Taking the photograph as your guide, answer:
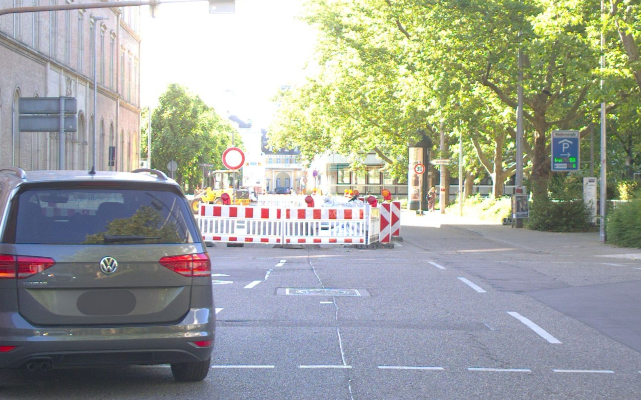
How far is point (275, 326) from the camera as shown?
14.4 metres

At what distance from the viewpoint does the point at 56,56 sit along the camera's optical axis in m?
48.2

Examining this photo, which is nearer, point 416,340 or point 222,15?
point 416,340

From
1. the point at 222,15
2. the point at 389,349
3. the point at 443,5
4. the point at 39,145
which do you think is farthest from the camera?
the point at 443,5

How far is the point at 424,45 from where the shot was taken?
184 ft

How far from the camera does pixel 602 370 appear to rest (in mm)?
11561

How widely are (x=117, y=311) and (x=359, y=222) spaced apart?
111 ft

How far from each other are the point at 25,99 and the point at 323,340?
31.9m

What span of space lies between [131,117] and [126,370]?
60337 mm

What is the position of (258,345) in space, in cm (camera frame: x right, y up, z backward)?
(-58, -134, -1281)

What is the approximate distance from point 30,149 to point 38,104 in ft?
7.97

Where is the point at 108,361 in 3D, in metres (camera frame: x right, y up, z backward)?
(-1.41, -1.06, -9.15)

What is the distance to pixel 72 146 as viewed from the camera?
2048 inches

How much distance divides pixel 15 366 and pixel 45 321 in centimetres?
34

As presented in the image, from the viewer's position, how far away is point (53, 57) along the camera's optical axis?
47822mm

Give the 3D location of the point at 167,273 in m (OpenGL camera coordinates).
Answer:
(-1.03, -0.49, -9.32)

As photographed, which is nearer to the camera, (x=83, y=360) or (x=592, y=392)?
(x=83, y=360)

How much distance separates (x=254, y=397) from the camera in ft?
32.1

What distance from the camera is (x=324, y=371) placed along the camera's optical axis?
1121 cm

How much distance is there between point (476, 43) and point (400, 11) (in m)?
8.07

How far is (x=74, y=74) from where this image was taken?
52194 mm

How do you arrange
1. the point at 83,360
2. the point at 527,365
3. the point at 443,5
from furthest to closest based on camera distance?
the point at 443,5 > the point at 527,365 > the point at 83,360

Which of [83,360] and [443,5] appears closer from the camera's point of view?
[83,360]
